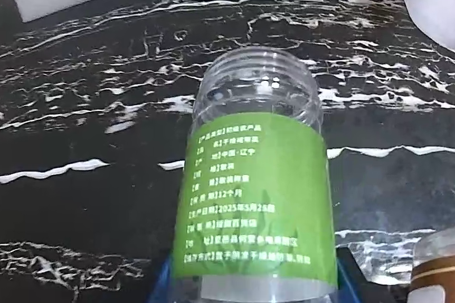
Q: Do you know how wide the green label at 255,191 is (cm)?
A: Best guess: 5.2 cm.
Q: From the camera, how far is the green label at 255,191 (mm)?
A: I'd say 98 mm.
